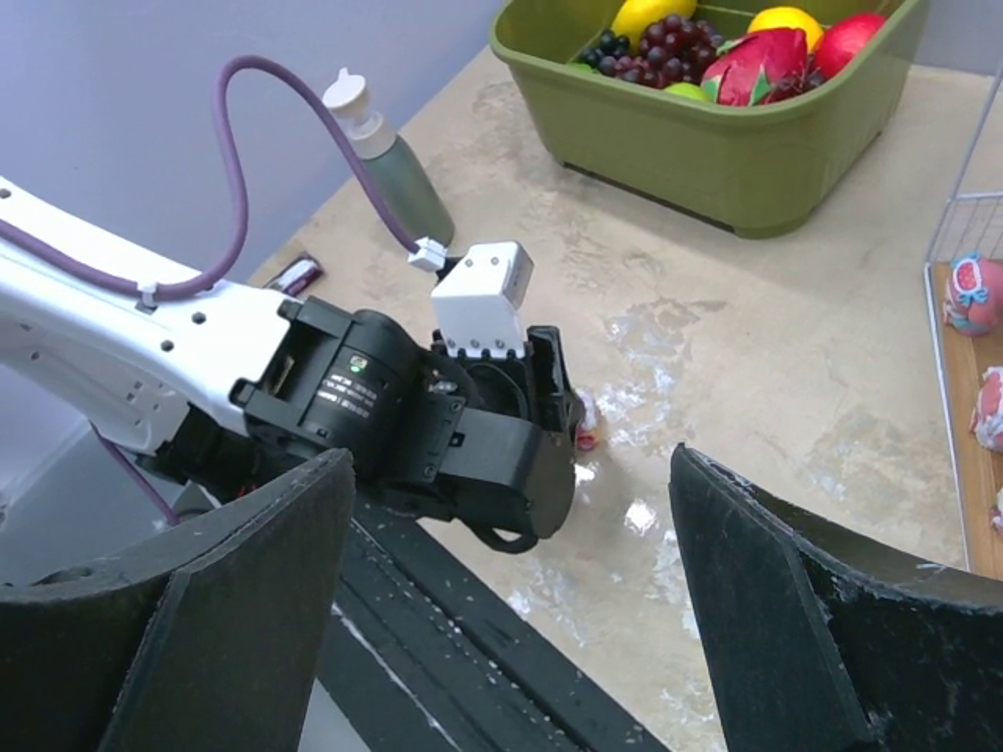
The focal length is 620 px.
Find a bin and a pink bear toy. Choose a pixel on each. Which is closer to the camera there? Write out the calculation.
Bin: at (746, 168), depth ≈ 52.0 cm
Pink bear toy: at (974, 301), depth ≈ 44.4 cm
Comparison: 44.4 < 52.0
Answer: pink bear toy
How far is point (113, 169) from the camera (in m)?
0.69
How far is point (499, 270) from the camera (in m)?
0.39
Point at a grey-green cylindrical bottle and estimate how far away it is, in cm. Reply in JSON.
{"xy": [398, 176], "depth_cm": 65.5}
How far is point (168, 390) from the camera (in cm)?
51.1
